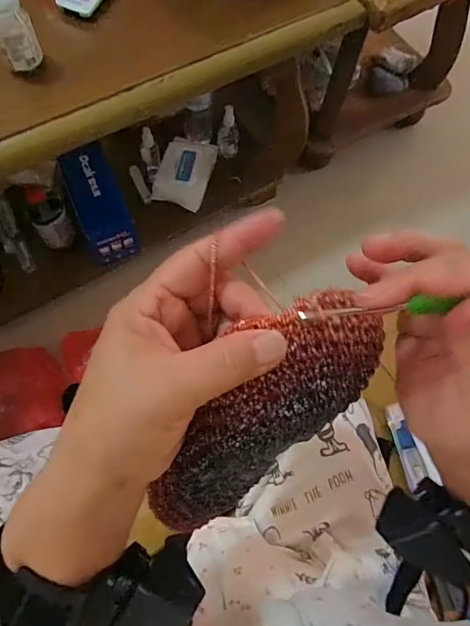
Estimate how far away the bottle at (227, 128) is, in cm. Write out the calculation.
Endpoints: (230, 105), (226, 159)
True span ≈ 11.3 cm
Span in the image = √((230 - 226)² + (159 - 105)²) = 54 px
Focal length ≈ 430 px
Distance from the camera = focal length × true span / span in the image = 430 × 11.3 / 54 = 90.0 cm
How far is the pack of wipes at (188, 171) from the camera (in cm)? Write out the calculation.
Endpoints: (195, 141), (173, 203)
True span ≈ 13.8 cm
Span in the image = √((195 - 173)² + (203 - 141)²) = 66 px
Distance from the camera = focal length × true span / span in the image = 430 × 13.8 / 66 = 89.9 cm
